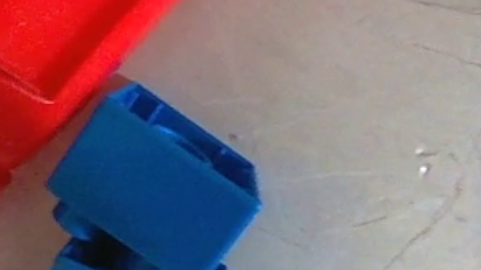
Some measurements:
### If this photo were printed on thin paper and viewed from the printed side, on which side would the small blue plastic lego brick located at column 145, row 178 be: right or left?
left

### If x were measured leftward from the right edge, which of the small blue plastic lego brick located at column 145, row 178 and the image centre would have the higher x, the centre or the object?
the object

